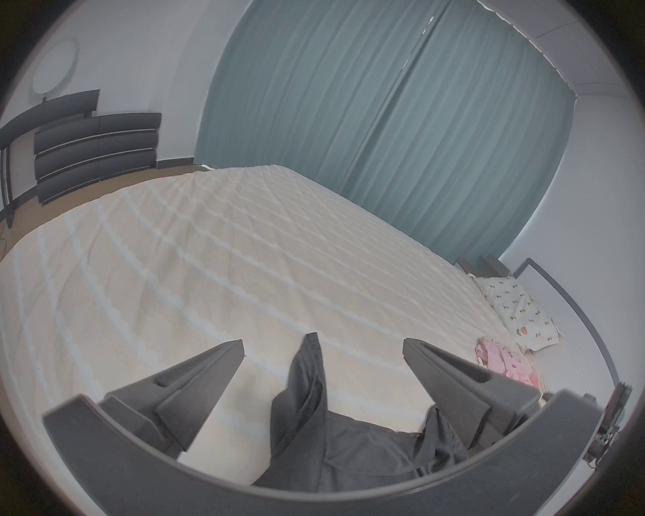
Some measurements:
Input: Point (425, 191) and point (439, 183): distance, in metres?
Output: 0.128 m
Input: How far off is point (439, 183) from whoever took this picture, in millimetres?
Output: 1140 mm
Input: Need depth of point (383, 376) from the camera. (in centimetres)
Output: 24.3 cm
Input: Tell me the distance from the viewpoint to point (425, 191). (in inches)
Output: 47.3 in
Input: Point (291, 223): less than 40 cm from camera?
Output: No
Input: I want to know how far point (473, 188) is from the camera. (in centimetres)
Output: 106.7 cm
